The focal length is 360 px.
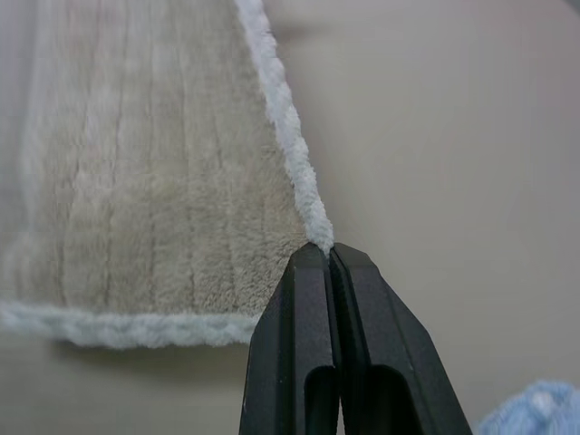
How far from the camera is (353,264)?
0.076 meters

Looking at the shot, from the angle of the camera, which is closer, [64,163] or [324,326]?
[324,326]

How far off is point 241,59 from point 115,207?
0.236 ft

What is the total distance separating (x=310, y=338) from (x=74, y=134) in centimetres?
10.7

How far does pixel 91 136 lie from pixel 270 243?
0.073 metres

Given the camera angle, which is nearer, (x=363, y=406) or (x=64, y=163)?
(x=363, y=406)

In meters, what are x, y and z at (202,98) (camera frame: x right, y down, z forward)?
(-0.030, -0.043, 0.129)

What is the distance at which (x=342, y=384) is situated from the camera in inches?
2.52

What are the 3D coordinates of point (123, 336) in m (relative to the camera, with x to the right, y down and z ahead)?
(-0.041, 0.031, 0.091)

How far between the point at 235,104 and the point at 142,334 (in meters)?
0.080

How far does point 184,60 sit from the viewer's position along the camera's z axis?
137 millimetres

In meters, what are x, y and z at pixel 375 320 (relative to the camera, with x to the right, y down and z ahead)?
(0.016, 0.019, 0.064)

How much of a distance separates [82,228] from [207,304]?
44mm

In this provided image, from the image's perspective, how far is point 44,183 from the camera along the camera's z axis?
0.110 metres

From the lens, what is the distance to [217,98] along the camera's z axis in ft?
0.420

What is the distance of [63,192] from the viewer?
0.109m

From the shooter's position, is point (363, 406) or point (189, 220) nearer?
point (363, 406)

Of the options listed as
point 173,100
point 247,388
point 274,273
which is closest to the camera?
point 247,388

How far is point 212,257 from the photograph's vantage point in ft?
0.332

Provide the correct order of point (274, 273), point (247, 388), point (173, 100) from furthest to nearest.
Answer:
point (173, 100), point (274, 273), point (247, 388)

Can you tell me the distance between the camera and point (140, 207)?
0.107 meters

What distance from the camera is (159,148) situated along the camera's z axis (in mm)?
119

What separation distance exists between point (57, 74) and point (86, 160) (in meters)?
0.045
